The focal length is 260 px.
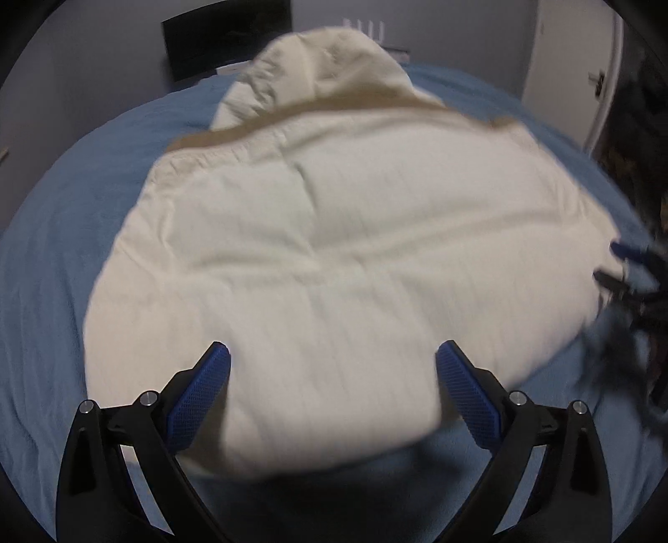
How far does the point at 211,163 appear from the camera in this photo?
191 mm

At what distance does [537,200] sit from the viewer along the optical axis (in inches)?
6.08

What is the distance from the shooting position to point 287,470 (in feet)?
0.30

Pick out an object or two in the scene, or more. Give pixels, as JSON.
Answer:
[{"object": "cream quilted jacket", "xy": [334, 259]}, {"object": "blue bedspread", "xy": [63, 259]}, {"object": "hood", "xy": [330, 67]}]

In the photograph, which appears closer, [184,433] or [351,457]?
[184,433]

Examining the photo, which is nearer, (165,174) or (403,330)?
(403,330)

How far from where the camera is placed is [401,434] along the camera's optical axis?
0.10 metres

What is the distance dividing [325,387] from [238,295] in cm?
6.7

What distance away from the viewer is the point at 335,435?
3.77 inches

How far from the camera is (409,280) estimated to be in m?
0.13

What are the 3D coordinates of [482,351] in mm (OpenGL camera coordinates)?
(73, -37, -108)

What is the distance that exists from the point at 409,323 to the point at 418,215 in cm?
6.6

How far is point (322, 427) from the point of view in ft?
0.32

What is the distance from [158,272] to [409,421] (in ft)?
0.56

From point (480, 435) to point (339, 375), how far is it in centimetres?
6.5

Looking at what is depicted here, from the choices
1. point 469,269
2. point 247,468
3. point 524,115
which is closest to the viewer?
point 247,468

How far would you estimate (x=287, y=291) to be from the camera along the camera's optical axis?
5.24 inches

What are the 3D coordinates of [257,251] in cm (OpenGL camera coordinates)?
(-4.4, 1.4, -14.5)
